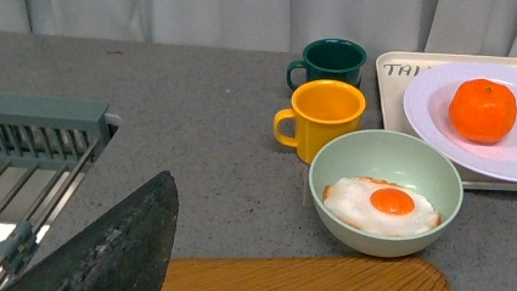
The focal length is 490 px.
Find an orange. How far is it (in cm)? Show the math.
Location: (482, 108)
Edge pixels: (451, 101), (515, 121)
Size in pixels = √((515 − 451)² + (121 − 101)²) = 67 px
True size ≈ 7.2 cm
Distance from the camera = focal length × true size / size in pixels = 490 × 7.2 / 67 = 52.7 cm
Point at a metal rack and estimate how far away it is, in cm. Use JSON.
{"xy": [20, 154], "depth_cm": 59.9}
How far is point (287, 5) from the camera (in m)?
0.68
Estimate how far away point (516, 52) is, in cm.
70.2
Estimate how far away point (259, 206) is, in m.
0.46
